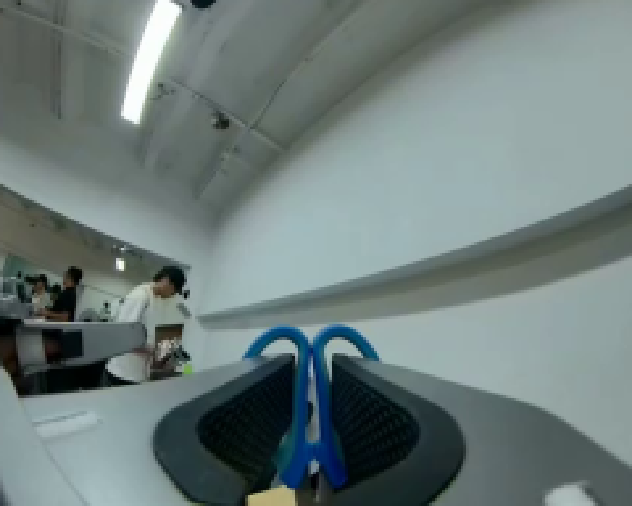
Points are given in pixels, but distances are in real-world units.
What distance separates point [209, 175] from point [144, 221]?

around 3.2 feet

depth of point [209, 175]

around 8.3 feet

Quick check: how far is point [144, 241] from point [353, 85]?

around 8.7 feet

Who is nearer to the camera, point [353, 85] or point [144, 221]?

point [353, 85]

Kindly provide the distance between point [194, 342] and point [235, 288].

around 3.9 feet

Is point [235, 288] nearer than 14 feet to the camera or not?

yes

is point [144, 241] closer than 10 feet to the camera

yes

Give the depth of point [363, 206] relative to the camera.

around 3.4 feet

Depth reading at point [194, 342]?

around 7.6 feet

